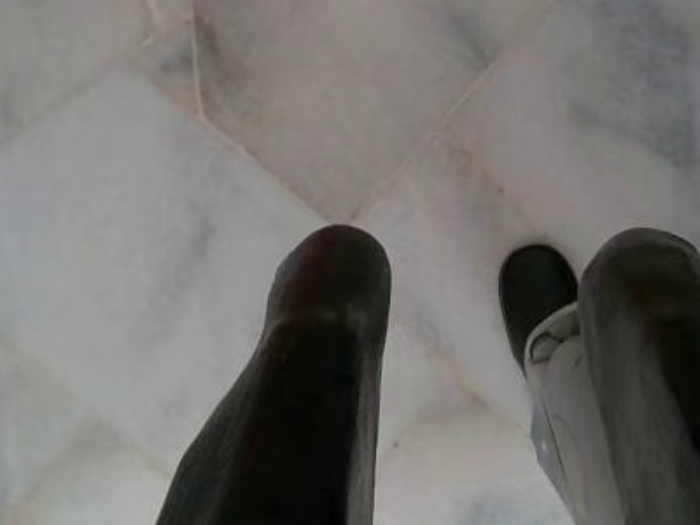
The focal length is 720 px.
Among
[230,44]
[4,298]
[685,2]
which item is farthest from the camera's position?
[4,298]

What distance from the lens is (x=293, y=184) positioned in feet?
2.160

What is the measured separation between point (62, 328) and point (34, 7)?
30.2cm

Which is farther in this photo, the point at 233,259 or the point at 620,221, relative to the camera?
the point at 233,259

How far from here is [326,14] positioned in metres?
0.641

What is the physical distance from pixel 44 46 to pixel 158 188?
0.172 m

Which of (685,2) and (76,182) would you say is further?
(76,182)

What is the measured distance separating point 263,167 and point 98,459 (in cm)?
32.5

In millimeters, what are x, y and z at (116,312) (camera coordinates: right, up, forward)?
(-218, -47, 703)

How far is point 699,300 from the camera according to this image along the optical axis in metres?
0.076

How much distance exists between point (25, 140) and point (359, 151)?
1.053 feet

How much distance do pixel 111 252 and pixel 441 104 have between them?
1.115 feet

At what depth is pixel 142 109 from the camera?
26.81 inches

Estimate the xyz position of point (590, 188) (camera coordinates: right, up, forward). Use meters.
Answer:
(0.213, 0.066, 0.608)

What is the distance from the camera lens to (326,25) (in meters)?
0.641

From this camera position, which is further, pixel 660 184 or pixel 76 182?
pixel 76 182

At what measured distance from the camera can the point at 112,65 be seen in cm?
68.4

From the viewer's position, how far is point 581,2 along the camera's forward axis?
597 mm

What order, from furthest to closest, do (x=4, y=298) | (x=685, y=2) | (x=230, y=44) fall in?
(x=4, y=298) > (x=230, y=44) > (x=685, y=2)

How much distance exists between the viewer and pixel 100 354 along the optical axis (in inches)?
27.92

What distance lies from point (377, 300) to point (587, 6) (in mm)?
592

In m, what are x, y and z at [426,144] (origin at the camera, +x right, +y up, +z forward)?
(0.069, 0.106, 0.633)

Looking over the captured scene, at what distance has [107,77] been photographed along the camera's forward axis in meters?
0.686
